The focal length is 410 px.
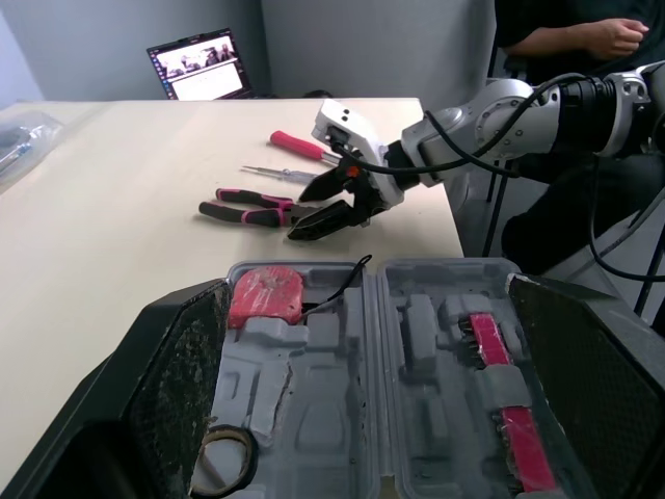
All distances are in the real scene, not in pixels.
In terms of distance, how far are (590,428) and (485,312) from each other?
239mm

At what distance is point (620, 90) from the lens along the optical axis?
29.4 centimetres

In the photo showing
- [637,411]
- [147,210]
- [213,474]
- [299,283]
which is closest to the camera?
[637,411]

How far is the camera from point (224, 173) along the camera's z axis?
20.22 inches

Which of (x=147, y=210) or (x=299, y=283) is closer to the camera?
(x=299, y=283)

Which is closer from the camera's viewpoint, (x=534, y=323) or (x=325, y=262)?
(x=534, y=323)

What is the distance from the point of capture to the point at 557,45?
3.012ft

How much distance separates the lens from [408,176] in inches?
14.41

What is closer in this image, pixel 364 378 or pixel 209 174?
pixel 364 378

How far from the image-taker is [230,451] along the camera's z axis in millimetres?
228

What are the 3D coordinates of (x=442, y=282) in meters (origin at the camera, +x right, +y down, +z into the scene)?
(0.088, 0.024, 0.341)

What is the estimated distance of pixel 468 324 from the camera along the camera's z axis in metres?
0.298

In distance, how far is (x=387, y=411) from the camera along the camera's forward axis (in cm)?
24.4

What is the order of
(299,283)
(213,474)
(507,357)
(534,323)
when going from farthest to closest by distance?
1. (299,283)
2. (507,357)
3. (213,474)
4. (534,323)

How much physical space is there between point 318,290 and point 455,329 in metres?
0.110

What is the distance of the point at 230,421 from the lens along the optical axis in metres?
0.242

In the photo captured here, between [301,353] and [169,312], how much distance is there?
0.720 ft

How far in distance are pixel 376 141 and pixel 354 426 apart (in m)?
0.235

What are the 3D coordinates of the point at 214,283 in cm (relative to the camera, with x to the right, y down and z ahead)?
(-2.7, 0.7, 9.4)

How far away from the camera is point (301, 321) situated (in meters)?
0.311

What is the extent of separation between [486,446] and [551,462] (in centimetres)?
3.3

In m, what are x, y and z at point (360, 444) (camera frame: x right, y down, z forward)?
(0.014, 0.107, 0.230)

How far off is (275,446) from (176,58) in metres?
0.958
